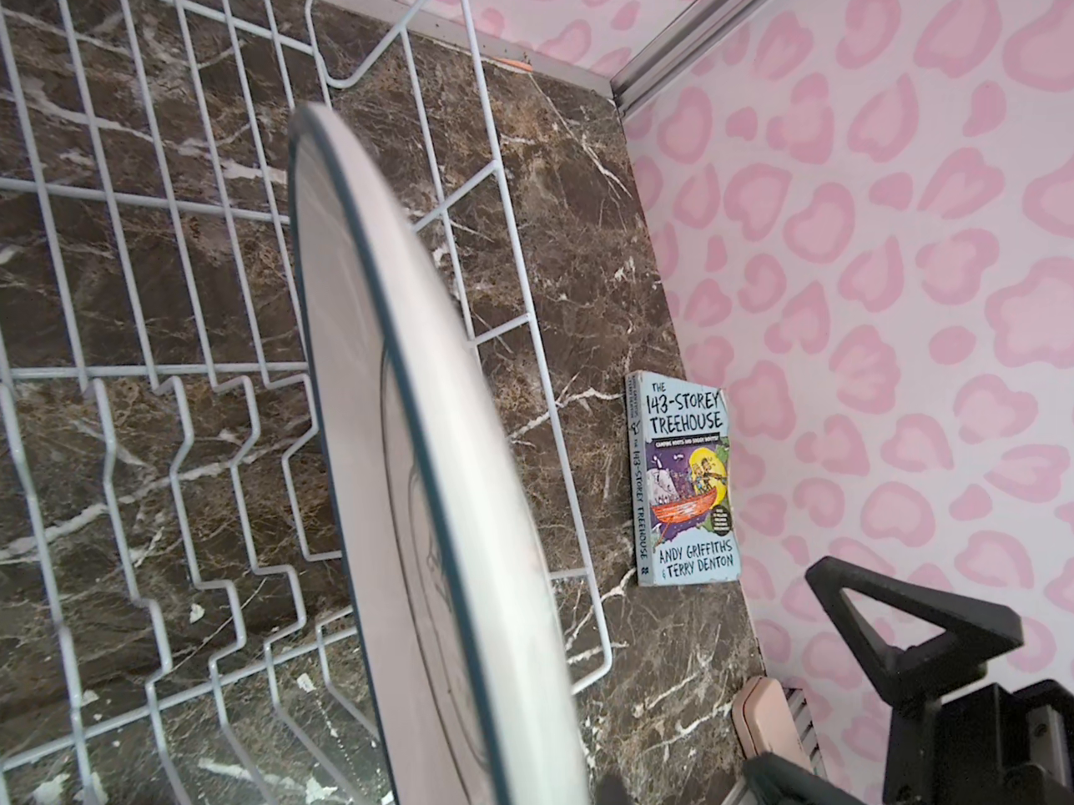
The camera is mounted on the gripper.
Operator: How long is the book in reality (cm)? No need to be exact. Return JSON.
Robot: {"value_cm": 20}
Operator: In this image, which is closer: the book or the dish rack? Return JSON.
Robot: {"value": "dish rack"}
